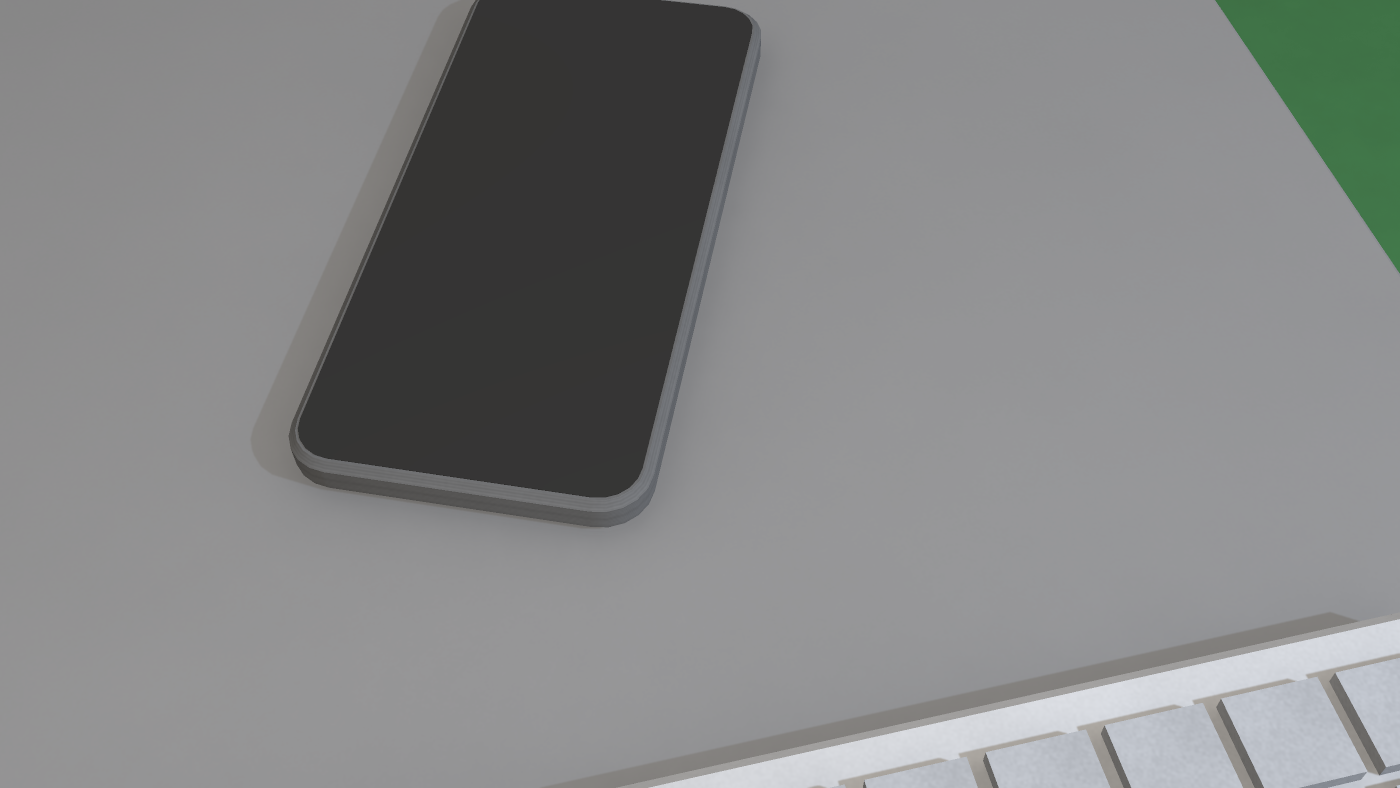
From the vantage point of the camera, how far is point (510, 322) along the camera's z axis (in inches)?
11.55

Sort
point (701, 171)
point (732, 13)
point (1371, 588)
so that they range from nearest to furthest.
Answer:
point (1371, 588), point (701, 171), point (732, 13)

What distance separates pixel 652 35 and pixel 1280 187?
0.141 metres

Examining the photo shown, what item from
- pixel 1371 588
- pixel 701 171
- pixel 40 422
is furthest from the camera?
pixel 701 171

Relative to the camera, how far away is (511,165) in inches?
12.59

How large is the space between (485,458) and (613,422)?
0.079 feet

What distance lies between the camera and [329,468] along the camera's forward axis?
0.900ft

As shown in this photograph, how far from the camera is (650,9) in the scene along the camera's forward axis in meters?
0.350

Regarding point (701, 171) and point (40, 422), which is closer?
point (40, 422)

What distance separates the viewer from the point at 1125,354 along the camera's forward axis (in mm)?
297

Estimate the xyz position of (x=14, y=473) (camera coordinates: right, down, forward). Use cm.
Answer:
(-12.7, 1.5, 28.3)

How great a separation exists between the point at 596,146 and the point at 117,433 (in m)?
0.112

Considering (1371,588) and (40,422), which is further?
(40,422)

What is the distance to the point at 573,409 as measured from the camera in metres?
0.280

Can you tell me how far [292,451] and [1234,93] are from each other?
8.64 inches

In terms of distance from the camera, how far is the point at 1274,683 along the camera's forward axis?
238 mm

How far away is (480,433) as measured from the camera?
0.910 feet

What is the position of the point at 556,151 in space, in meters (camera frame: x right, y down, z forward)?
(-0.030, -0.051, 0.322)

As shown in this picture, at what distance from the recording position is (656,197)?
1.028 ft

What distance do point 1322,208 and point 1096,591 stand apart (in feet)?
0.364

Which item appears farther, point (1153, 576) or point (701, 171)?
point (701, 171)

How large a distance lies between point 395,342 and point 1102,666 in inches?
5.58

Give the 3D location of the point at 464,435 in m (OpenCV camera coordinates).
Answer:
(-0.043, 0.008, 0.277)
